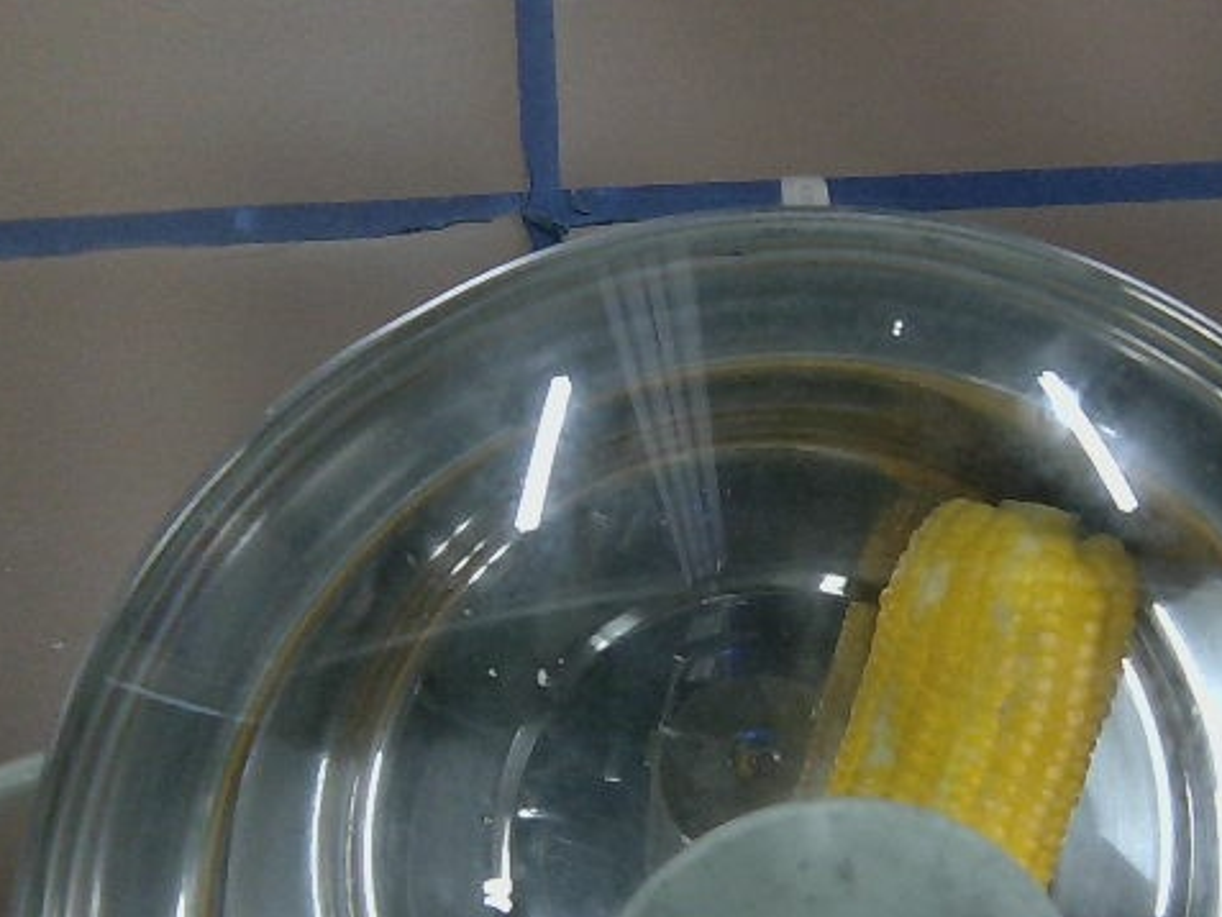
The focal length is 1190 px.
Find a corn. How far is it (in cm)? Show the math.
Pixel: (1002, 628)
Edges: (873, 638), (1105, 714)
Apparent size = √((1105 - 873)² + (714 - 638)²) = 244 px
Actual size ≈ 4.9 cm
Distance = focal length · actual size / apparent size = 1190 · 4.9 / 244 = 23.9 cm
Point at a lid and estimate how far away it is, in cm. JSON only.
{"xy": [485, 631], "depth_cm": 26.6}
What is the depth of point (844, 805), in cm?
16.7
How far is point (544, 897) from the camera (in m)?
0.284
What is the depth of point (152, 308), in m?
0.314
